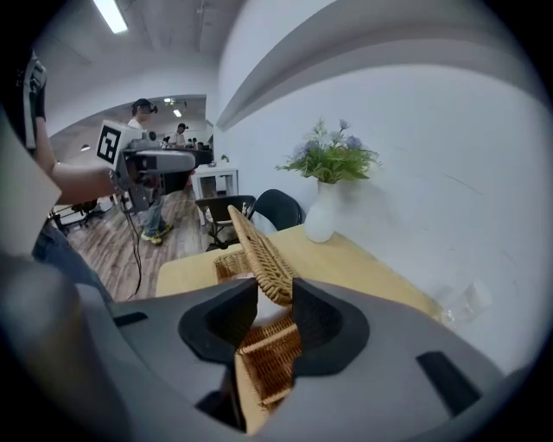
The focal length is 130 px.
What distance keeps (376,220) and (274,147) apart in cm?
69.5

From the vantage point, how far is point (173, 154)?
136 mm

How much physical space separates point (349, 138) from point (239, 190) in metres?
1.593

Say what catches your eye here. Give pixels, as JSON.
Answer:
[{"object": "tilted lid", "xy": [263, 255]}]

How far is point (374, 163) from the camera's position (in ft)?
1.026

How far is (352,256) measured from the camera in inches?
14.37

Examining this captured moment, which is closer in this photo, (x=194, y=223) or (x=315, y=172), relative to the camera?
(x=315, y=172)

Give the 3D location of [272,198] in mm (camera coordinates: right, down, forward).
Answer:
(-25, -120, 777)

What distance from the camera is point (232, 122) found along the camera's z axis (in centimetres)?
151.5

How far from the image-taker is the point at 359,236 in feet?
1.328

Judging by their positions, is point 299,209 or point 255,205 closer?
point 299,209

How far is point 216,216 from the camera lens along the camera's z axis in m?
1.054

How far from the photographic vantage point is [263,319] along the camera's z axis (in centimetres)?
19.0

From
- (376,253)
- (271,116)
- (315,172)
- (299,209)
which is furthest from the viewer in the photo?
(271,116)

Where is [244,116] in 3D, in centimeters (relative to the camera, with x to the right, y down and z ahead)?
(-32.3, -103.5, 110.4)

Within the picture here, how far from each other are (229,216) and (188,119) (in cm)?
424.2

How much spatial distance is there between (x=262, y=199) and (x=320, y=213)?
533 millimetres

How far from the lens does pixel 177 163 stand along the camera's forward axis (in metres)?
0.143
